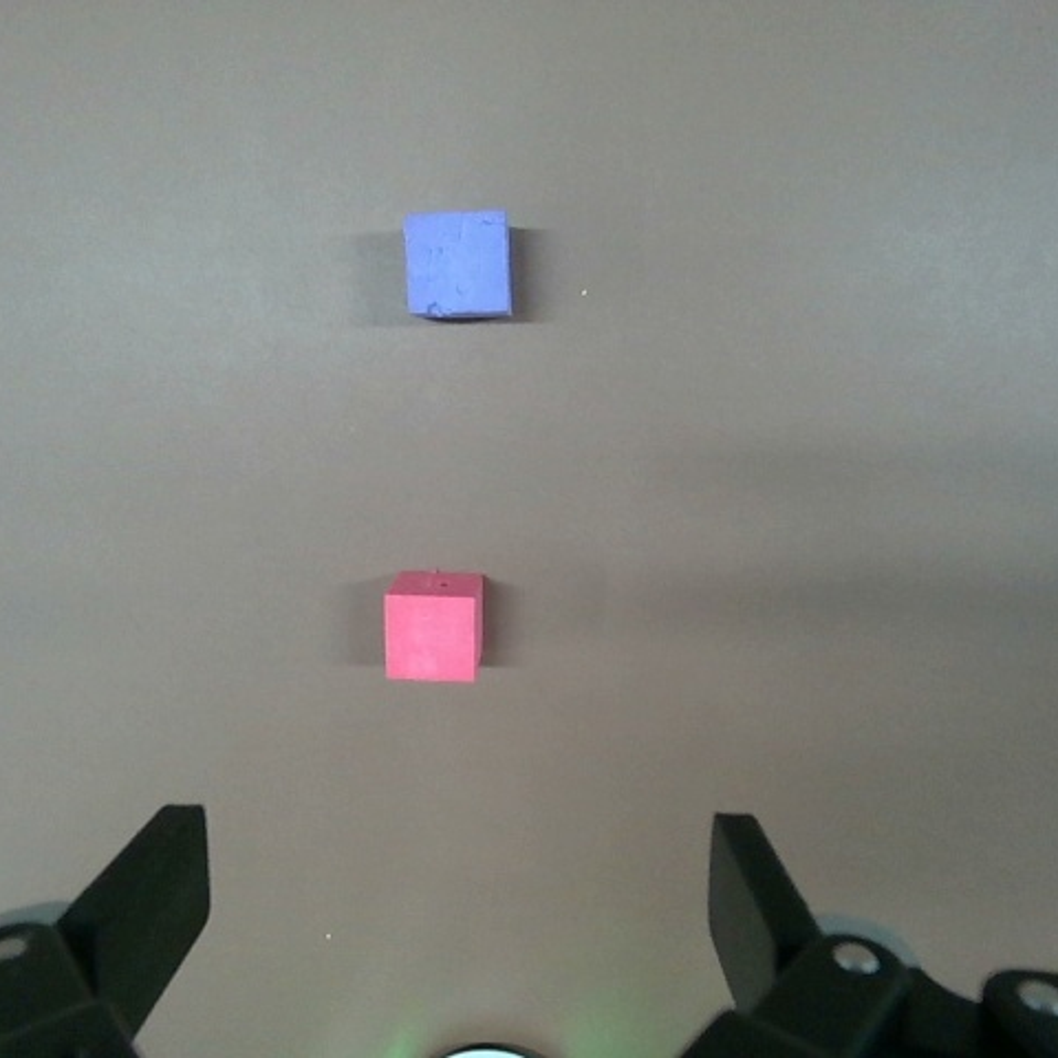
[INFO] the red-pink cube at [435, 627] real width: 6.6 cm
[INFO] the red-pink cube at [435, 627] distance to camera: 56.5 cm
[INFO] distance camera to the purple-blue cube at [461, 265]: 51.5 cm
[INFO] grip width for the purple-blue cube at [461, 265]: 6.5 cm
